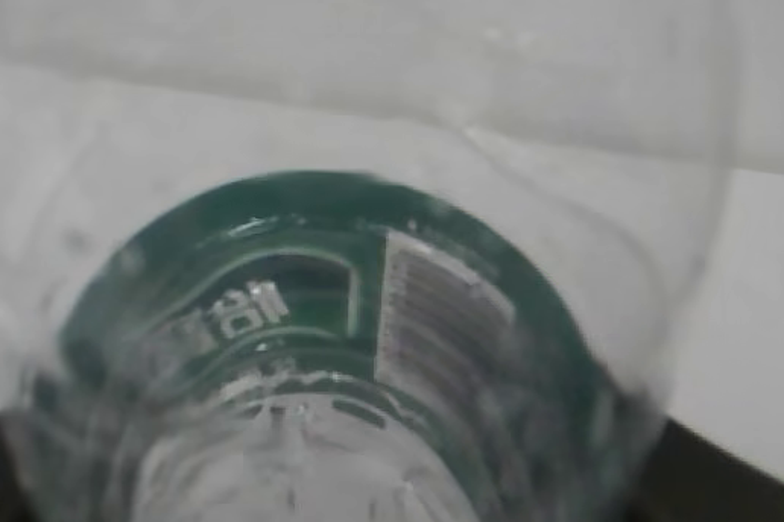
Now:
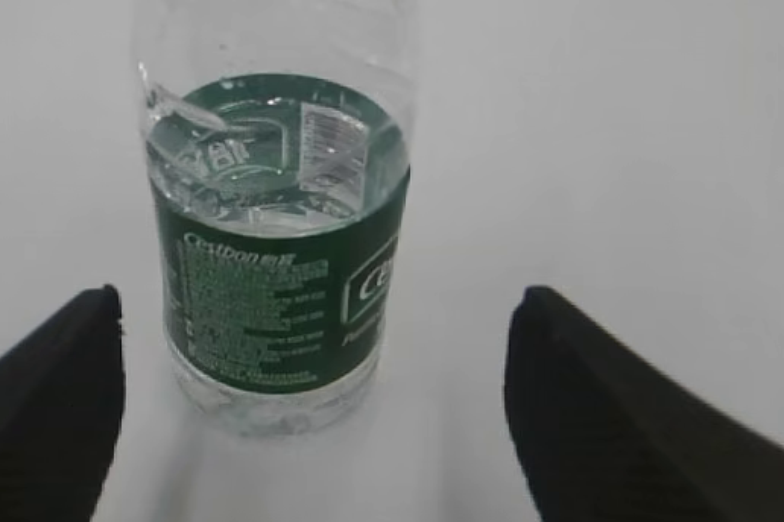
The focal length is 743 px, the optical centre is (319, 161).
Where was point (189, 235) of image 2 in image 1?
moved
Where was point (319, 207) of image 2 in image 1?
moved
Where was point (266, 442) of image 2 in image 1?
out of view
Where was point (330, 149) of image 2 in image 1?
moved
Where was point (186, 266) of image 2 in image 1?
moved
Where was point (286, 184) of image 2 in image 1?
moved
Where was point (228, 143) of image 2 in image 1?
moved
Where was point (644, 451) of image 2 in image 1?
on the gripper
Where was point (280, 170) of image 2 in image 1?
moved
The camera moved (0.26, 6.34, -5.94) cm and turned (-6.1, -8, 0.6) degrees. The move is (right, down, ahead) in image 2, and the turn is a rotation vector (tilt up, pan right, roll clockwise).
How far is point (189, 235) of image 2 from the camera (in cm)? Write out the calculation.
In image 1: it moved, so can't triangulate
Depth ≈ 15.9 cm
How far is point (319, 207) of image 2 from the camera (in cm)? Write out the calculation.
In image 1: it moved, so can't triangulate
Depth ≈ 14.9 cm
